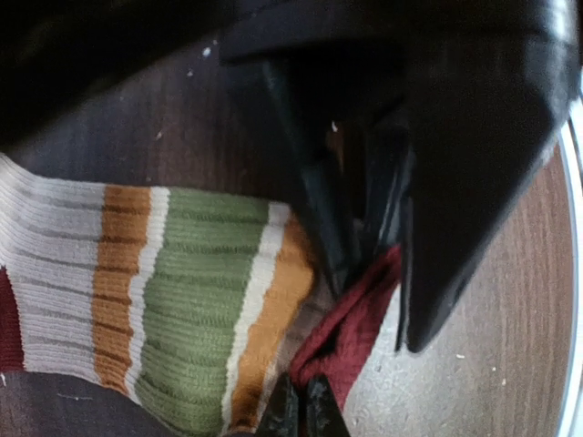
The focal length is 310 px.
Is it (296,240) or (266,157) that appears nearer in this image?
(266,157)

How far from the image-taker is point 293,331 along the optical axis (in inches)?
3.97

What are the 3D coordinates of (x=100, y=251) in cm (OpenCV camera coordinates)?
(-7.2, 0.9, 9.4)

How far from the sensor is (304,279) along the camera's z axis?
0.101 meters

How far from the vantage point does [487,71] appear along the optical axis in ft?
0.097

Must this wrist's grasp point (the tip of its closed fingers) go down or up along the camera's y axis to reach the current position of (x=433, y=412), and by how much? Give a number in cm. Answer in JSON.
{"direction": "down", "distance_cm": 2.4}

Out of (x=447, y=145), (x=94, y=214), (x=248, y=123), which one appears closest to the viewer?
(x=447, y=145)

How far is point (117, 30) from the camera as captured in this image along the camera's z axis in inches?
4.08

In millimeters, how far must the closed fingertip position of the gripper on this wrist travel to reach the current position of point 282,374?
10

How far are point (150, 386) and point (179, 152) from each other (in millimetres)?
84

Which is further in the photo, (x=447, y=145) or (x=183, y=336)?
(x=183, y=336)

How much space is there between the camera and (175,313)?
0.095 metres

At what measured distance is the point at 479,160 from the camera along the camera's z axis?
0.122ft

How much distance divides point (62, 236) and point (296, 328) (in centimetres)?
9.5

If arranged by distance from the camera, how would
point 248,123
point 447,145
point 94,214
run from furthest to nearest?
1. point 94,214
2. point 248,123
3. point 447,145

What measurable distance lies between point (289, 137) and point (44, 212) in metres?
0.102

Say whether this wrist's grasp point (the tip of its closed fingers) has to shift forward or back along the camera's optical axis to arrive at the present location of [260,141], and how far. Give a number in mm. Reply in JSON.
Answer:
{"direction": "back", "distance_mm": 18}

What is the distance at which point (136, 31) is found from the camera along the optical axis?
0.343ft

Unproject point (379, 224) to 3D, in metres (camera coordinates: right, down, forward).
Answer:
(0.027, -0.001, 0.100)

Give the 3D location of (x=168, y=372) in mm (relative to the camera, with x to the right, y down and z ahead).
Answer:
(-44, 48, 88)

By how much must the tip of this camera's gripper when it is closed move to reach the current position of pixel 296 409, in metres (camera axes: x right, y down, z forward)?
(-0.002, -0.004, -0.020)

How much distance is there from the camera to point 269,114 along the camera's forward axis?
2.63 inches

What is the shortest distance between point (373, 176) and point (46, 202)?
0.125m

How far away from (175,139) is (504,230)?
0.461 ft

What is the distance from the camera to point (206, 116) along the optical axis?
0.343 feet

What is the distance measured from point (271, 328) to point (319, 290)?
21mm
